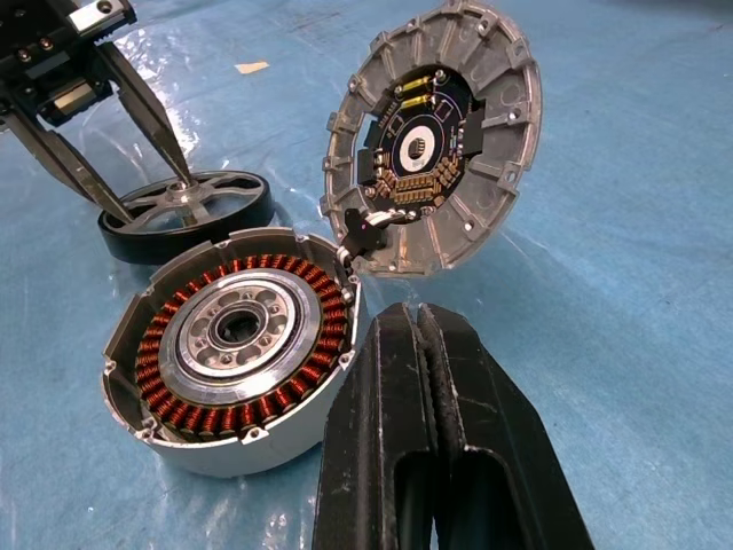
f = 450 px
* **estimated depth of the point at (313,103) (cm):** 33.0
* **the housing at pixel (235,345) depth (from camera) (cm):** 15.8
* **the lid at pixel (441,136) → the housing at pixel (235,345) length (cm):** 9.9
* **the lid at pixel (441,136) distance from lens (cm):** 14.8
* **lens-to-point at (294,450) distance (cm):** 14.3
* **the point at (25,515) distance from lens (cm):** 15.8
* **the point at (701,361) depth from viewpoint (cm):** 15.7
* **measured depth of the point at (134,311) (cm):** 17.3
